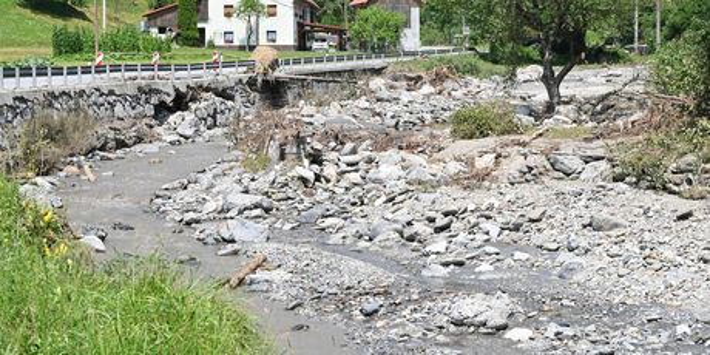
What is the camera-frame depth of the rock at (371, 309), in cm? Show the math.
Edges: (360, 312), (381, 305)
Physical size parallel to the image plane ≈ 33.7 cm
Apparent size = √((381 − 360)² + (312 − 305)²) = 22 px
Focal length ≈ 970 px
Depth = focal length × physical size / apparent size = 970 × 33.7 / 22 = 1485.9 cm
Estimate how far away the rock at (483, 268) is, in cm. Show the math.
Edges: (474, 270), (494, 266)
Physical size parallel to the image plane ≈ 36.6 cm
Apparent size = √((494 − 474)² + (270 − 266)²) = 20 px
Depth = focal length × physical size / apparent size = 970 × 36.6 / 20 = 1775.1 cm
